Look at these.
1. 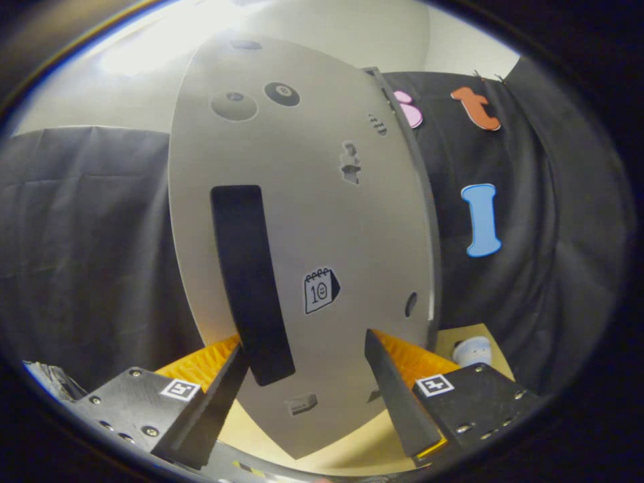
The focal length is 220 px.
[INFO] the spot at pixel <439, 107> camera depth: 57.0 cm.
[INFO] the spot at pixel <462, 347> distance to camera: 48.5 cm.
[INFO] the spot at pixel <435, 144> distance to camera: 61.4 cm.
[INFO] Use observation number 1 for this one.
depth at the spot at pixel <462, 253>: 64.7 cm.
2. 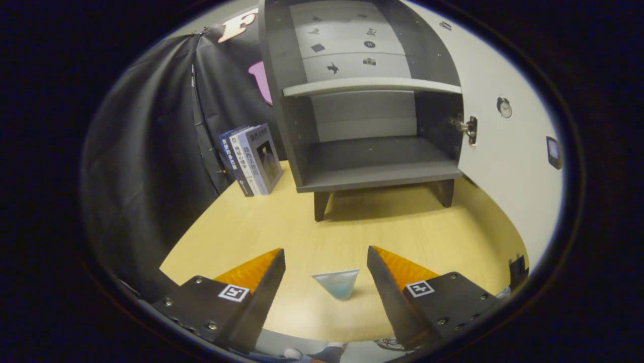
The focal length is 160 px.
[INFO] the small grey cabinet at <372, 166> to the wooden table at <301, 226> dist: 21.8 cm.
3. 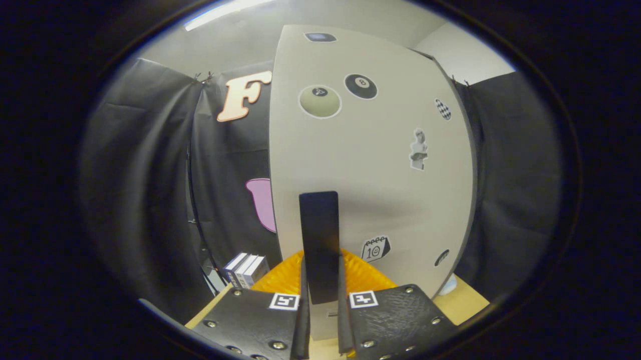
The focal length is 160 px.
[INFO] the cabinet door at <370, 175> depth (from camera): 16.1 cm.
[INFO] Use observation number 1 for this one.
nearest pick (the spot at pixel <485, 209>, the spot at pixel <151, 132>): The spot at pixel <485, 209>.
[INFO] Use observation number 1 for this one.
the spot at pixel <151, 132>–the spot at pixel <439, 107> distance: 125.6 cm.
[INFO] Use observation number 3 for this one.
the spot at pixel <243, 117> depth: 60.8 cm.
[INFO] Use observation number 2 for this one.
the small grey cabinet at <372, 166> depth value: 31.7 cm.
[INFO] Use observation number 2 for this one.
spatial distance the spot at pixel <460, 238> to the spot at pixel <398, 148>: 28.8 cm.
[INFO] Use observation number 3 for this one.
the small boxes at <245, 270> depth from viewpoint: 41.7 cm.
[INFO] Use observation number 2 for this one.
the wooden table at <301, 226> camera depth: 36.8 cm.
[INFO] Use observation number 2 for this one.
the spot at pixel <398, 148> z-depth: 37.6 cm.
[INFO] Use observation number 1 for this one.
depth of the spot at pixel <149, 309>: 63.0 cm.
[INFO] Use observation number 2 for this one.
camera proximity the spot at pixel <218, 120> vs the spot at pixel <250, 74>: The spot at pixel <250, 74>.
